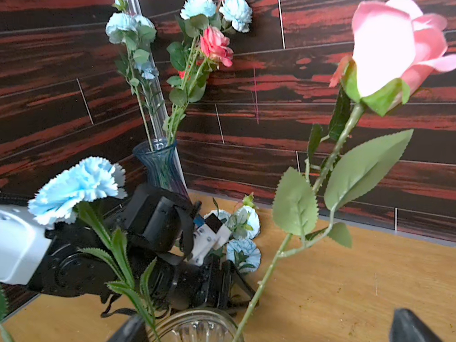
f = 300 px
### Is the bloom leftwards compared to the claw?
Yes

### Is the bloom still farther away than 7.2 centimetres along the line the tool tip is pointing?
Yes

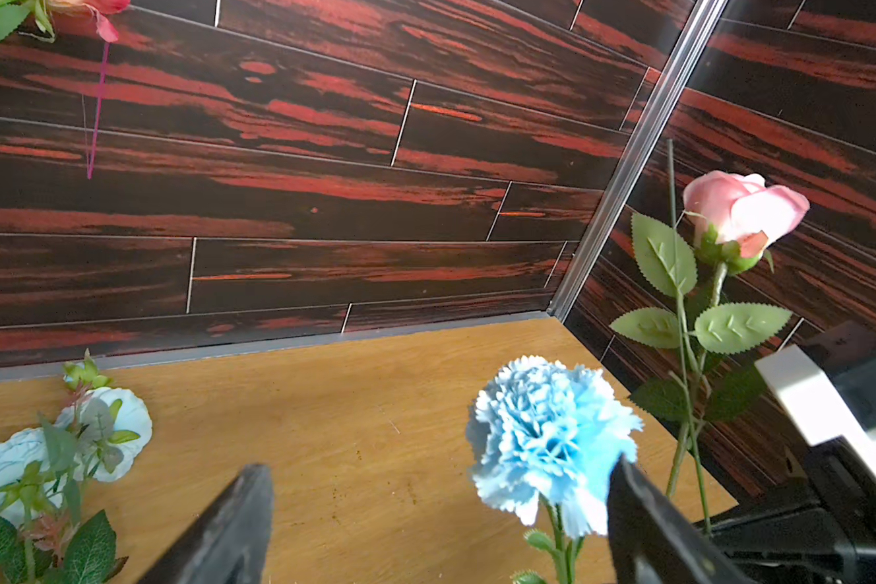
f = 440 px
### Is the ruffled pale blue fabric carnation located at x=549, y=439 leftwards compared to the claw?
No

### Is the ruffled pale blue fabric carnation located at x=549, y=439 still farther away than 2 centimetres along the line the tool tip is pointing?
Yes

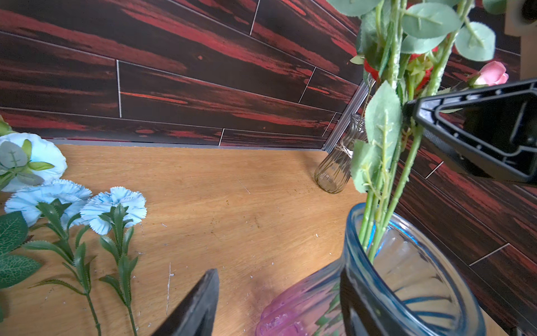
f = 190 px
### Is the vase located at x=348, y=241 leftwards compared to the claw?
No

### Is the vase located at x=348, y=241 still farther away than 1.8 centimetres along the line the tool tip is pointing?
Yes

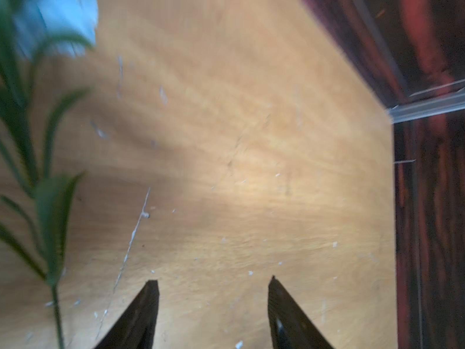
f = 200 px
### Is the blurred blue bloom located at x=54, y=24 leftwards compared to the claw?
Yes

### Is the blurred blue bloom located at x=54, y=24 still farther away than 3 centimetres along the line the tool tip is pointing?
Yes

